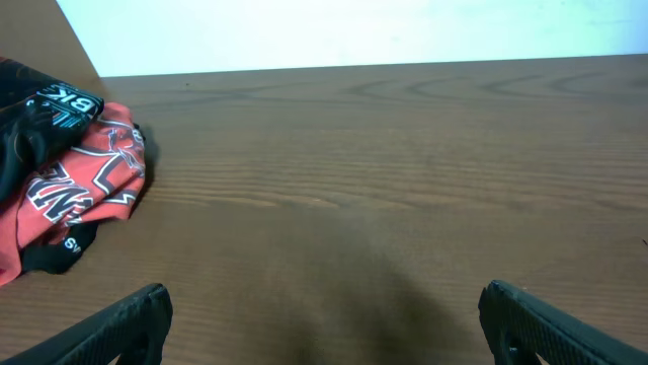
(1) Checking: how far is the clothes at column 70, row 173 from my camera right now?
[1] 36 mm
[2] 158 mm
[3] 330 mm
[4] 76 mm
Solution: 3
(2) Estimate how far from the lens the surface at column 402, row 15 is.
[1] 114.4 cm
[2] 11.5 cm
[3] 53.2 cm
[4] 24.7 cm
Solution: 3
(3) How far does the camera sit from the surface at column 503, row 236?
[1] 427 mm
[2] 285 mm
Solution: 2
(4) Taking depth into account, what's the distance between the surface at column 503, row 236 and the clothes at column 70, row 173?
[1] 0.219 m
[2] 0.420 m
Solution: 2
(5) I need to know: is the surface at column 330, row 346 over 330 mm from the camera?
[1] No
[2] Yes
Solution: 1
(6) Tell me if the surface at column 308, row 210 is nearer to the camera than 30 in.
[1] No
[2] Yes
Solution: 2
